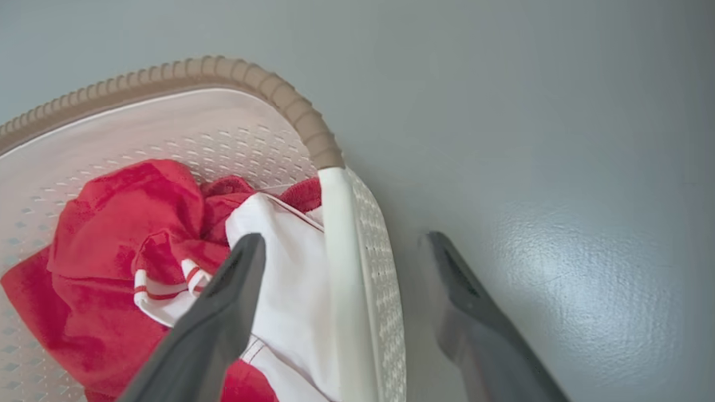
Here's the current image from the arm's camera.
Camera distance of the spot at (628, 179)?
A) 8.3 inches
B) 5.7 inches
A
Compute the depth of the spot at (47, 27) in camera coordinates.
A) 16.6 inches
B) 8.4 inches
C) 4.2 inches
A
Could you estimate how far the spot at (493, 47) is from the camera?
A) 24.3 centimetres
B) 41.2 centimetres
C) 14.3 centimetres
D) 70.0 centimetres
A
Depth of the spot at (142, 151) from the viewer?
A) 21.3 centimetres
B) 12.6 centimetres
A
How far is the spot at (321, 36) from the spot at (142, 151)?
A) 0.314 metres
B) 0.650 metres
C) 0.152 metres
C
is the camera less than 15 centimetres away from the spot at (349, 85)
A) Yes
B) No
B
